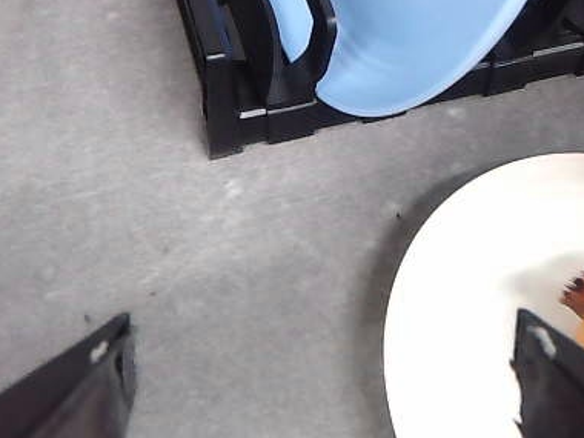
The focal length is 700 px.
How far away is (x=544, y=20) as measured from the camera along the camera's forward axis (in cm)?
33.3

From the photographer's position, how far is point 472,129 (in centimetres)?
36.0

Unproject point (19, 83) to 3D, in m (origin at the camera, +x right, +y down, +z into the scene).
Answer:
(-0.134, -0.067, 0.347)

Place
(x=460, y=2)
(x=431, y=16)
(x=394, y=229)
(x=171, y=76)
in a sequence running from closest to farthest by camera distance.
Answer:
(x=460, y=2) → (x=431, y=16) → (x=394, y=229) → (x=171, y=76)

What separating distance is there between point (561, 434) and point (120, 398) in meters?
0.07

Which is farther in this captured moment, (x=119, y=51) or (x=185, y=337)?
(x=119, y=51)

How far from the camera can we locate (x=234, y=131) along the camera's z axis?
0.32m

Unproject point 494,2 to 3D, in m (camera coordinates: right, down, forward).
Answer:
(0.072, -0.077, 0.241)

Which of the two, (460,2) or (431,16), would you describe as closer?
(460,2)

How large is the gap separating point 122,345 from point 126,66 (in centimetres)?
26.6

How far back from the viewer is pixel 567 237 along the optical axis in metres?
0.33

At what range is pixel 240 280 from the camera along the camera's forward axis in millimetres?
318

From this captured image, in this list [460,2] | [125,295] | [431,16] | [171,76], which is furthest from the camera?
[171,76]

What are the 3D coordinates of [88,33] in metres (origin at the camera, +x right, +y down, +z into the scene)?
(-0.106, -0.097, 0.363)

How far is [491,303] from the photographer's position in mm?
315

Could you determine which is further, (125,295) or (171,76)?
(171,76)

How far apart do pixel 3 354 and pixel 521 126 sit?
268 mm

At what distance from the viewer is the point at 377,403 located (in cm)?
30.1

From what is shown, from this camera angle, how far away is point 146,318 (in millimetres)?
307

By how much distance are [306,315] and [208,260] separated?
0.05 meters

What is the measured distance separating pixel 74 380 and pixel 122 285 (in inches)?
8.44

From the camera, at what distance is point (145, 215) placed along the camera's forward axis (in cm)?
32.5

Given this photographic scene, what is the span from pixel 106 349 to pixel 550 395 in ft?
0.22
